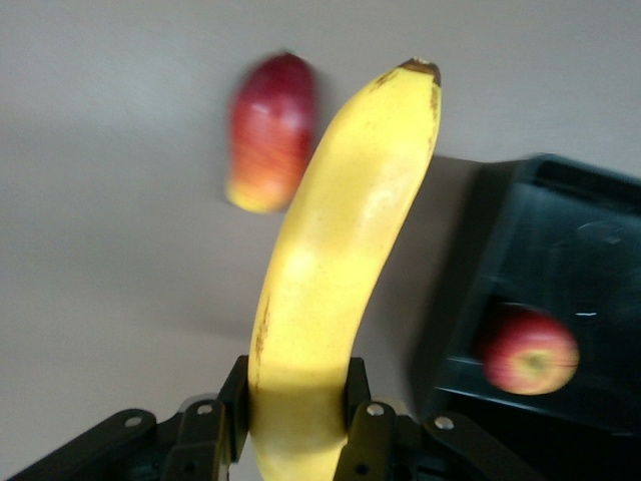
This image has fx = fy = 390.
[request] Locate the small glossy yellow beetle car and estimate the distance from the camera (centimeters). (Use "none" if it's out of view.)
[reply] none
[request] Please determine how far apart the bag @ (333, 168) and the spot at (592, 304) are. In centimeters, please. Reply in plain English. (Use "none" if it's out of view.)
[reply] none
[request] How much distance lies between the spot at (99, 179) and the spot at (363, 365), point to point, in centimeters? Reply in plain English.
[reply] Looks like 30.6 cm.
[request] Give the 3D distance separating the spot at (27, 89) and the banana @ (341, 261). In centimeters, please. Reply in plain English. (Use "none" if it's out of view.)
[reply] Straight line: 35.3 cm.
